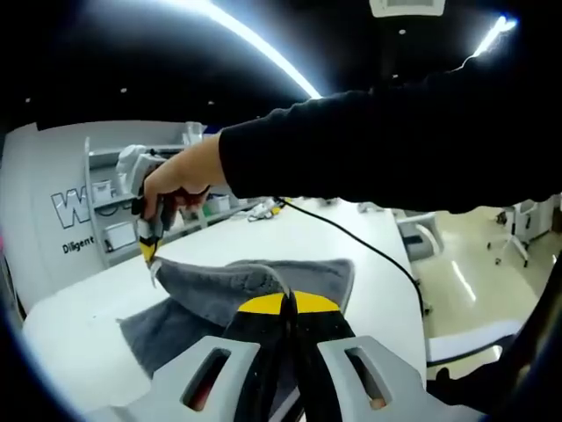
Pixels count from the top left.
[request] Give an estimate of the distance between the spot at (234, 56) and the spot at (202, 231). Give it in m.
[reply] 2.45
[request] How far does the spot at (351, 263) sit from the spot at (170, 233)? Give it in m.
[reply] 2.47
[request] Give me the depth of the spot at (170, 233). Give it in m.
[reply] 2.15
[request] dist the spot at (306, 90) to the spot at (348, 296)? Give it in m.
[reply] 3.64
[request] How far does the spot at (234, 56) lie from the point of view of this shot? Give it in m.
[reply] 1.92
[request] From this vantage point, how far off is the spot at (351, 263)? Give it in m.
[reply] 0.32
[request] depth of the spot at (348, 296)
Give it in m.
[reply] 0.24
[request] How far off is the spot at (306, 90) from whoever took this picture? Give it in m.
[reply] 2.97
